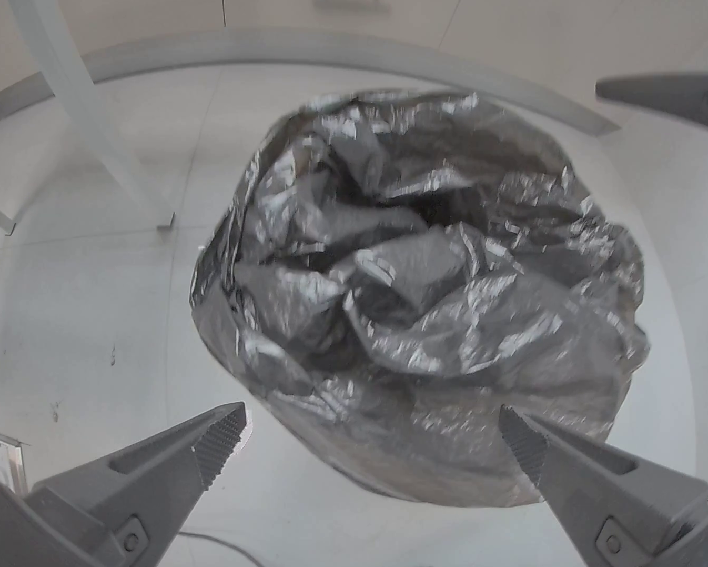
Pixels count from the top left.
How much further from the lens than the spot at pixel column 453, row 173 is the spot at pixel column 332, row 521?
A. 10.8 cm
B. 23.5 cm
A. 10.8 cm
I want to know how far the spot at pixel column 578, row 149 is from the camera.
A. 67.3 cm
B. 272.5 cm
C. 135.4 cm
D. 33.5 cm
A. 67.3 cm
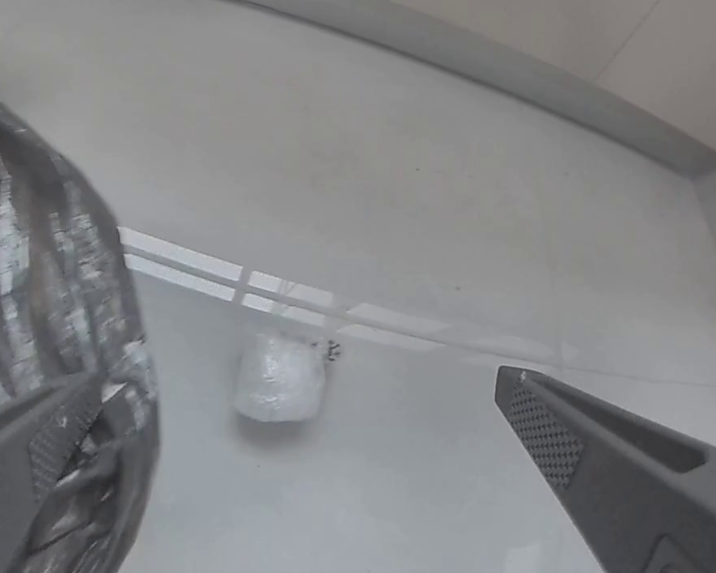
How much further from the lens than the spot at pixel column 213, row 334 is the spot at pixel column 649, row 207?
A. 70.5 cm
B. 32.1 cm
B. 32.1 cm
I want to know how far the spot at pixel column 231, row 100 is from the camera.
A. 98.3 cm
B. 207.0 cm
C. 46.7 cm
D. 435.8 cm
C. 46.7 cm
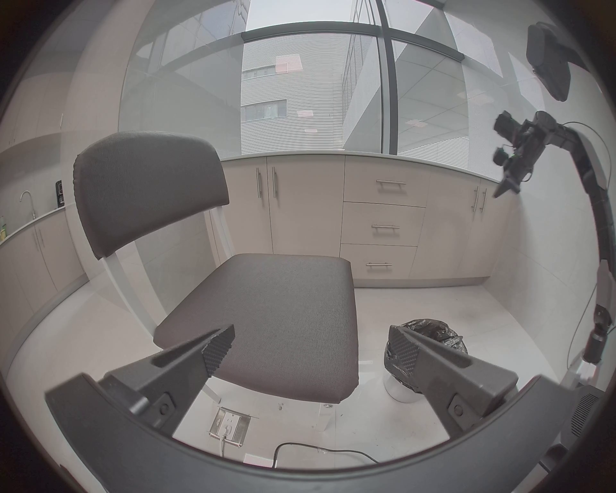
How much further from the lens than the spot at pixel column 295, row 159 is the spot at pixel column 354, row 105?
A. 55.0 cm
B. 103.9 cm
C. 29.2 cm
C. 29.2 cm
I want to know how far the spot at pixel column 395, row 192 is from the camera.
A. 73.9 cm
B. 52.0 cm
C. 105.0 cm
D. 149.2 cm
A. 73.9 cm
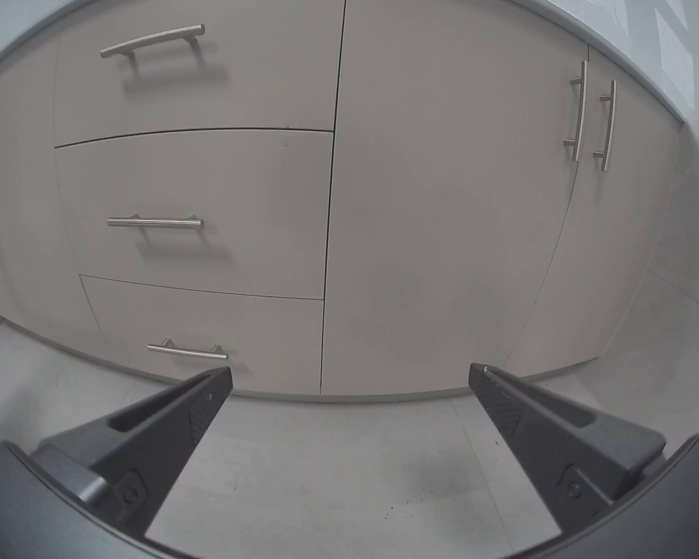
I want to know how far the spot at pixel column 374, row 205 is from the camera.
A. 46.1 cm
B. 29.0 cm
B. 29.0 cm
